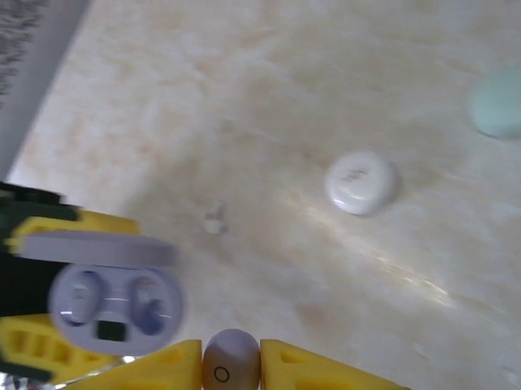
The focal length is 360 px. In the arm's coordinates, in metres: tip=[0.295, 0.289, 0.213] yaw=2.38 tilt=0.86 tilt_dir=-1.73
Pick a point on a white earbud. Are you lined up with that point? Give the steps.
White earbud: pixel (232, 362)
Spot straight below the gripper: (231, 357)
Offset right in the picture ≈ 0.003 m
Offset up in the picture ≈ 0.000 m
Picture right, in the arm's axes = (cos(yaw), sin(yaw)) = (cos(2.38), sin(2.38)) = (-0.724, 0.690)
Picture up, in the arm's axes = (-sin(yaw), cos(yaw)) = (-0.690, -0.724)
Move = offset right × picture right + offset up × picture up = 0.003 × (-0.724, 0.690) + 0.000 × (-0.690, -0.724) = (-0.002, 0.002) m
Target = tip + move = (0.295, 0.289) + (-0.002, 0.002) = (0.293, 0.291) m
Distance to move = √((-0.002)² + 0.002²) = 0.003 m
Lined up (within 0.02 m)? 0.003 < 0.02, so yes
